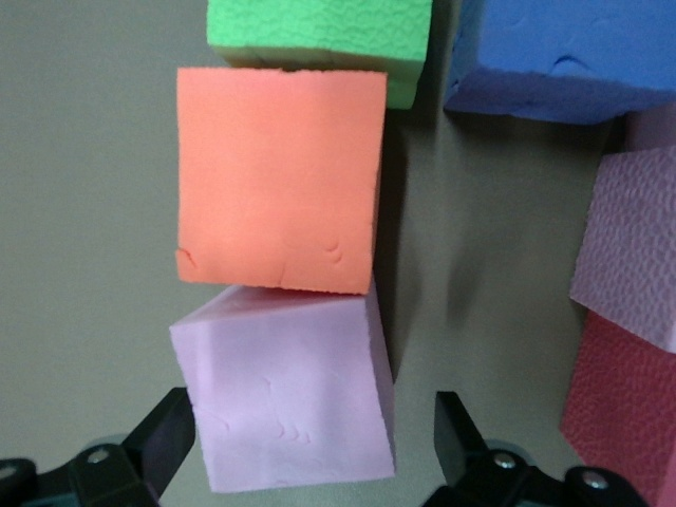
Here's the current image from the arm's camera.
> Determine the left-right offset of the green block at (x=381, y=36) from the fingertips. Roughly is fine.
Right: 2cm.
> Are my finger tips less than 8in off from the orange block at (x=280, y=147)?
Yep.
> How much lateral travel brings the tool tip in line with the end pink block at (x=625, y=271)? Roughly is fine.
Right: 11cm.
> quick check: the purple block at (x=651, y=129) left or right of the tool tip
Right.
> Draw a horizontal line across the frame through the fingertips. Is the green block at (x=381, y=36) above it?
Yep.
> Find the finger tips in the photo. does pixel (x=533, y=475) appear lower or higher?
Lower.
